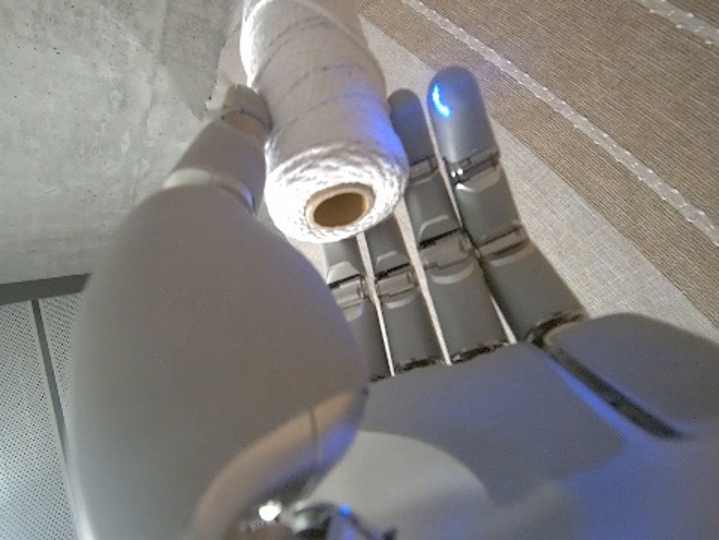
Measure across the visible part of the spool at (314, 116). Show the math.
Real span ≈ 4.0 cm
Endpoints: (273, 124), (387, 104)
Span in pixels = √((387 − 273)² + (124 − 104)²) = 116 px
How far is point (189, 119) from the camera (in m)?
1.020
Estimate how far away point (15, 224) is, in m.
0.972
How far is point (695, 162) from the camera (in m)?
0.337
